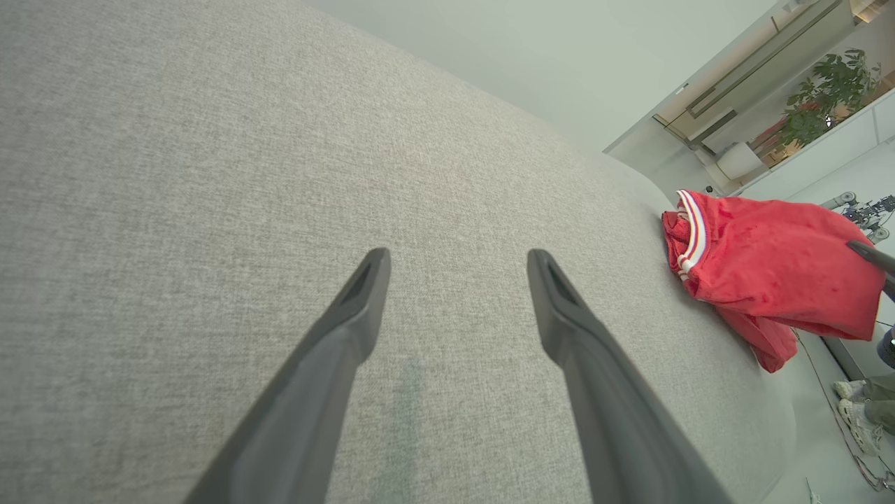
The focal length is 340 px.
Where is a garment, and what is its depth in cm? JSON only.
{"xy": [776, 266], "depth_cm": 35.7}
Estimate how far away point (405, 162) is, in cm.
21.2
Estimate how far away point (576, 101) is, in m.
0.777
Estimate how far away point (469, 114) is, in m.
0.312
